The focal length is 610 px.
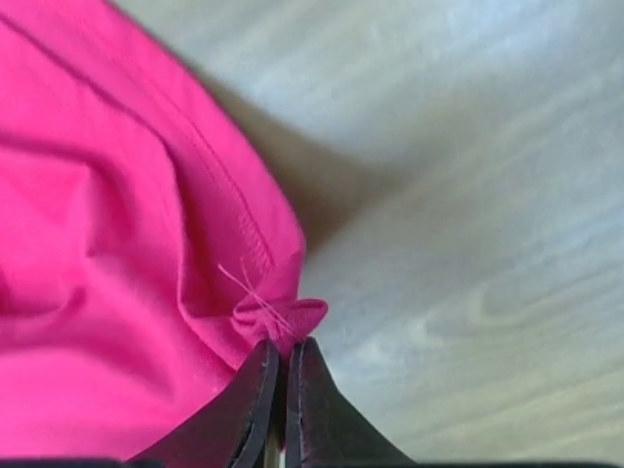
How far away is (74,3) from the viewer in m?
0.238

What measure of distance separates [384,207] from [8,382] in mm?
192

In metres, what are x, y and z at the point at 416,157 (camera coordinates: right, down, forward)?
(0.038, -0.028, 0.223)

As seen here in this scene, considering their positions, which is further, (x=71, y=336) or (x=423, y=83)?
(x=71, y=336)

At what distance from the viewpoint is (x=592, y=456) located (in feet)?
0.768

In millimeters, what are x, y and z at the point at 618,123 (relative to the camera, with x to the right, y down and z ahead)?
(103, -37, 206)

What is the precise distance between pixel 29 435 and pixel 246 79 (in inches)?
7.86

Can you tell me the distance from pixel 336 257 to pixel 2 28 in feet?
0.532

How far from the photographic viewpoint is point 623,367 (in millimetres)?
224

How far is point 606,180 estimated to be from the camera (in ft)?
0.690

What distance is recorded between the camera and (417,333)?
0.239 meters

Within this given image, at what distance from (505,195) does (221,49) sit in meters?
0.117

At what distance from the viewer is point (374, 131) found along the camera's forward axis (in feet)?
0.737

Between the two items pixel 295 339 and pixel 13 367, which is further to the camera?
pixel 13 367

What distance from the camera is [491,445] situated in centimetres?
24.3

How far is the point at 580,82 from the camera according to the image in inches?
8.09

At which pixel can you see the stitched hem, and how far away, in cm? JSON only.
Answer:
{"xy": [241, 175], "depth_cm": 23.7}

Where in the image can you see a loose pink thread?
[256, 296]

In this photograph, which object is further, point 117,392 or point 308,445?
point 117,392
